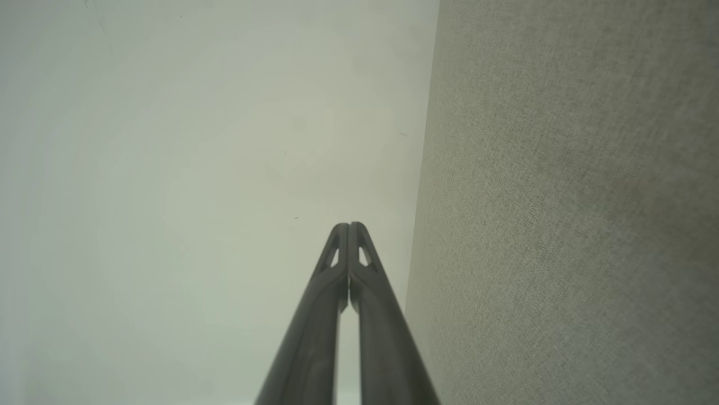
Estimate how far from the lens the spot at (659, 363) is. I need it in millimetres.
Roughly 109 mm.
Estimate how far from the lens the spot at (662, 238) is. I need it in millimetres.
Roughly 106 mm.
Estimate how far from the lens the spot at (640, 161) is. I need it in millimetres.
Roughly 112 mm.
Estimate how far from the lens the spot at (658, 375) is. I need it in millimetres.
Roughly 110 mm.
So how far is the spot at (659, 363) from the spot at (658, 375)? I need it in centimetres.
About 0.6 cm apart.
